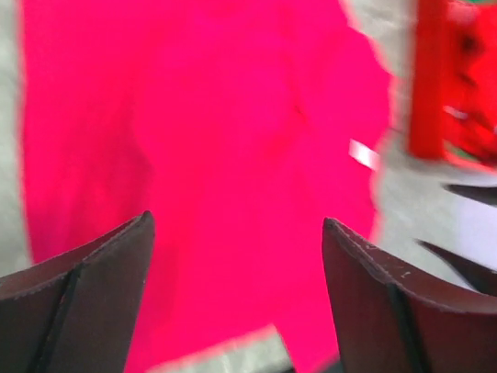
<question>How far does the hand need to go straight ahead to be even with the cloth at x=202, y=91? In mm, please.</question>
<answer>194 millimetres</answer>
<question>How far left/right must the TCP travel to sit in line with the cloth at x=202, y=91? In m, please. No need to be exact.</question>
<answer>left: 0.04 metres</answer>
